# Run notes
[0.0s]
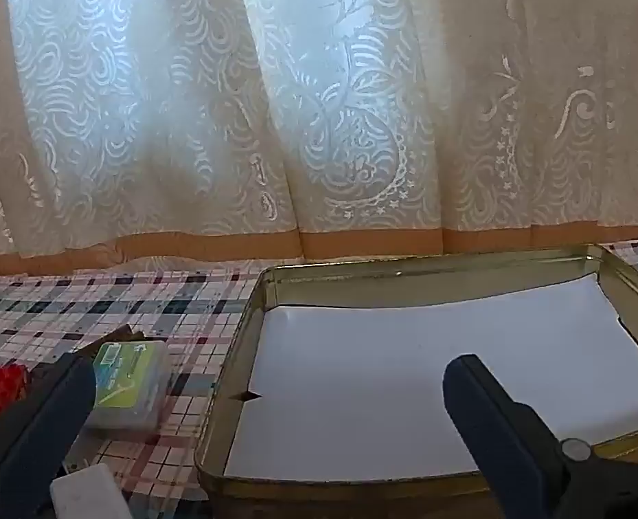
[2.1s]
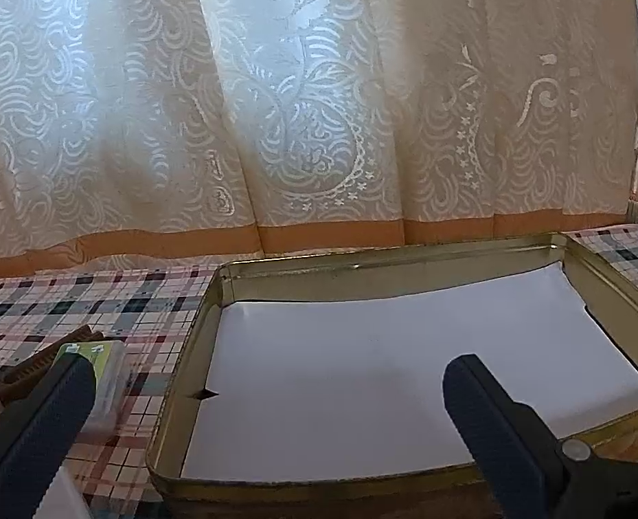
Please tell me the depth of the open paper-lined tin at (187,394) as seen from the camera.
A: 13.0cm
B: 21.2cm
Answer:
B
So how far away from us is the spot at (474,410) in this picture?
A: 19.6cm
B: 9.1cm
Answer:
B
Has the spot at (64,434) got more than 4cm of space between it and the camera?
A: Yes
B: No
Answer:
A
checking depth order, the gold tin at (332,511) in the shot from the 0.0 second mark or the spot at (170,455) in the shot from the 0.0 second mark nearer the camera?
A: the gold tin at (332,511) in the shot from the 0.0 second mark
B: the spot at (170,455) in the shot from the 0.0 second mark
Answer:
A
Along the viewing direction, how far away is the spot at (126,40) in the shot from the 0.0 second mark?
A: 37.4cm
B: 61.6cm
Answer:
A
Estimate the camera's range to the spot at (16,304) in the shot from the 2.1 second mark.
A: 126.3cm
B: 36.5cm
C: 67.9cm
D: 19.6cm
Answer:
B
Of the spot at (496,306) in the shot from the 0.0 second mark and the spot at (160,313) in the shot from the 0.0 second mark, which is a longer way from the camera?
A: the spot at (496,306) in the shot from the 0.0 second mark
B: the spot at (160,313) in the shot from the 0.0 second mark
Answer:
B
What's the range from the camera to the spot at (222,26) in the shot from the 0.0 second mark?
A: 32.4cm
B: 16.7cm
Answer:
A
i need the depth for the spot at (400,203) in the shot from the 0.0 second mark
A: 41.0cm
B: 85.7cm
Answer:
A
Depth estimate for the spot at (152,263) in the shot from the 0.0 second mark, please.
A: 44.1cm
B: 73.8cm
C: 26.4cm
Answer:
A
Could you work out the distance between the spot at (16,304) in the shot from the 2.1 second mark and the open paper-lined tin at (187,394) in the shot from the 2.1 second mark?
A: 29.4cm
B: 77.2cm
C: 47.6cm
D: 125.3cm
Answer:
A
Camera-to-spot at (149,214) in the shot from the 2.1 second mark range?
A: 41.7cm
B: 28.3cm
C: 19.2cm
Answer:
A
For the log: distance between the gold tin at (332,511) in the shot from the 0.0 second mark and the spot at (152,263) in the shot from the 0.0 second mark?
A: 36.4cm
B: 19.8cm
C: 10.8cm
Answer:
A
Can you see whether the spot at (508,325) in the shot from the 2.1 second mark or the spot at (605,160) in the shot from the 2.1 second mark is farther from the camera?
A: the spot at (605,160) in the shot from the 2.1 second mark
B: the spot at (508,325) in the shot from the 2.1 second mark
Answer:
A
